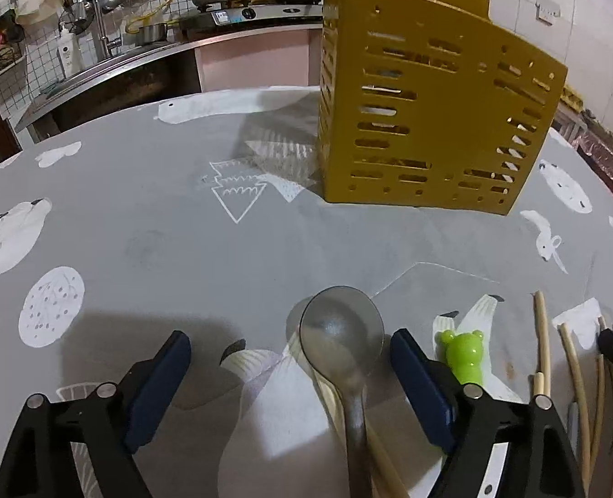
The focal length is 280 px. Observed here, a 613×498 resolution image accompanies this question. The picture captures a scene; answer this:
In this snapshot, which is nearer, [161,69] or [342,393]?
[342,393]

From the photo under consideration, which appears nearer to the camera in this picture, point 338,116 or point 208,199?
point 338,116

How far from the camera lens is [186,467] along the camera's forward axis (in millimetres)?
79

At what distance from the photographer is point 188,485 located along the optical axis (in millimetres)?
73

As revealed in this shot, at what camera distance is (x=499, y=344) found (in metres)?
0.12

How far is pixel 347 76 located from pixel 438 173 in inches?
3.22

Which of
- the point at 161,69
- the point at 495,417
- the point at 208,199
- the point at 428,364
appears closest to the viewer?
the point at 495,417

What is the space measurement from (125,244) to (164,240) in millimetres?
27

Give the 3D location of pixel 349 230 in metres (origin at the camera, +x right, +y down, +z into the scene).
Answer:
(0.024, -0.011, 0.159)

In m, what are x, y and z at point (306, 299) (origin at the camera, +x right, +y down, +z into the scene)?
(0.000, 0.024, 0.132)

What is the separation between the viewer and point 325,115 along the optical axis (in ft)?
0.53

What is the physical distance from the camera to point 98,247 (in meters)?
0.14

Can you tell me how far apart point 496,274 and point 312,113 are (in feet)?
0.68

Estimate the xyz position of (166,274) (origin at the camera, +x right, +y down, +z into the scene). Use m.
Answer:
(-0.074, 0.013, 0.135)

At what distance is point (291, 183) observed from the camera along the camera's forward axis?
182mm

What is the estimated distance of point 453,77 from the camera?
0.11 metres

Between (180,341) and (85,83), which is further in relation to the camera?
(85,83)

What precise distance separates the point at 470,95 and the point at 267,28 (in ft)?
3.28

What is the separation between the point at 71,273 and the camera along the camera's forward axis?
12.9cm

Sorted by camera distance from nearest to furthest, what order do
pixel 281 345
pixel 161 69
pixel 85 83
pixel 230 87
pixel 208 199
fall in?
pixel 281 345 < pixel 208 199 < pixel 85 83 < pixel 161 69 < pixel 230 87

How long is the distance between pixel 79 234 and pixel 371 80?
0.668ft

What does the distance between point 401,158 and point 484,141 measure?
5.7cm

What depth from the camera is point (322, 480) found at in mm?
80
